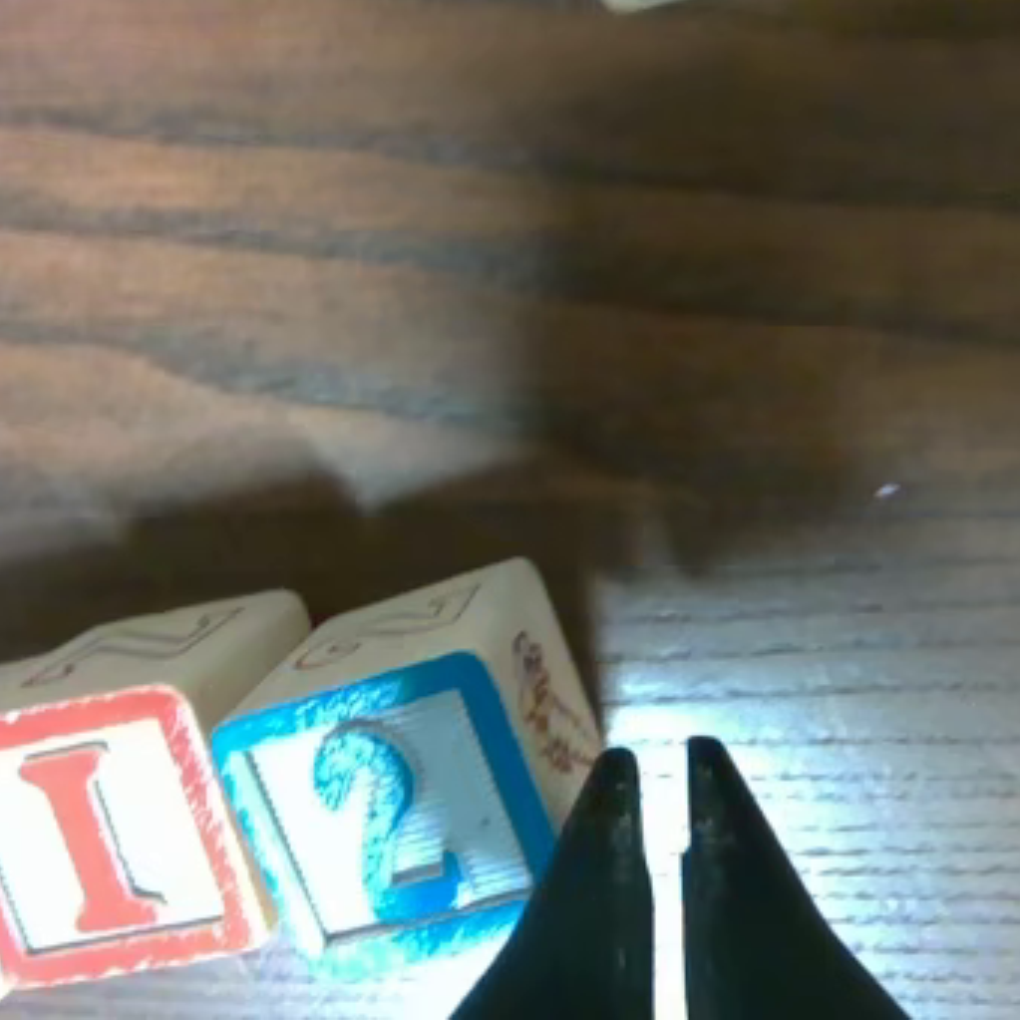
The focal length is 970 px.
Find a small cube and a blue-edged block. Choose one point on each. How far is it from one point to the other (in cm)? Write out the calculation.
Small cube: pixel (109, 871), depth ≈ 9.7 cm
Blue-edged block: pixel (381, 785), depth ≈ 9.2 cm
Difference across the image ≈ 3.1 cm
Depth difference = 9.7 - 9.2 = 0.5 cm
Distance = √(difference across the image² + depth difference²) = √(3.1² + 0.5²) = 3.1 cm
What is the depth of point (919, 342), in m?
0.111
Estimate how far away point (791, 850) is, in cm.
12.4
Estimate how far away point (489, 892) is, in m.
0.093
